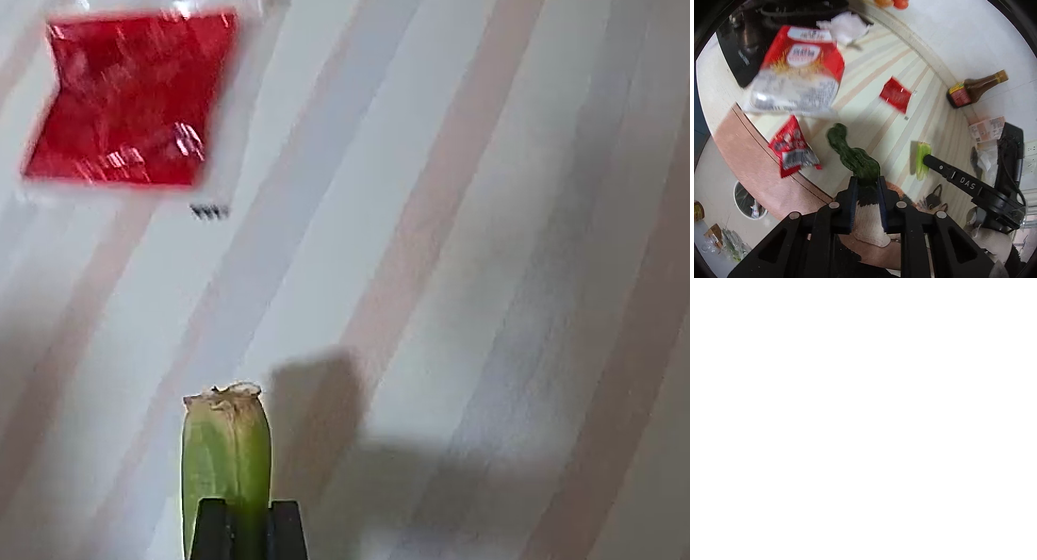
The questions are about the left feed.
Input: How far is pixel <650, 507> from me, looking through this camera? Tell me briefly.
Output: About 14.4 centimetres from the camera.
Input: What is the distance between pixel <509, 202> and the flat red foil sachet located at <136, 98>, measured point to point? Tell me briefly.
Output: roughly 11.5 centimetres
Input: Give the depth of the flat red foil sachet located at <136, 98> relative to the camera. Tell me briefly.
Output: 19.3 centimetres, roughly.
Input: Estimate how far from the lens pixel <279, 380> is. Tell me briefly.
Output: About 16.8 centimetres.
Input: Estimate how far pixel <29, 218> lies from pixel <533, 177> in the physical scene. Tell me briefly.
Output: About 15.2 centimetres apart.
Input: Camera distance of pixel <122, 106>? Tell me briefly.
Output: 19.3 centimetres, roughly.
Input: How far is pixel <29, 218> from me, looking through this camera? Tell me briefly.
Output: Around 19.3 centimetres.
Input: need distance pixel <650, 507> to pixel <122, 106>
Tell me briefly.
Output: 18.7 centimetres
